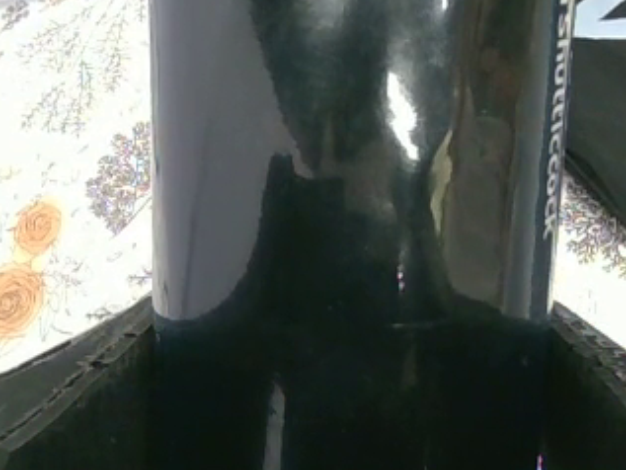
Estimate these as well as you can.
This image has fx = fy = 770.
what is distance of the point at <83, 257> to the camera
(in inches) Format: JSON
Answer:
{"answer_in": 15.6}
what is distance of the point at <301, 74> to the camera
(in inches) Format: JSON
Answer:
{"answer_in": 3.7}
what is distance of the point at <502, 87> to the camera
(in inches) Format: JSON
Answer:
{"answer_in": 3.8}
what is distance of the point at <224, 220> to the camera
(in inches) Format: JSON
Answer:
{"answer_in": 4.0}
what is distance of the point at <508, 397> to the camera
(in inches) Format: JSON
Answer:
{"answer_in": 4.3}
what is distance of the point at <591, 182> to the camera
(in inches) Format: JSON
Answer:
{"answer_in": 12.9}
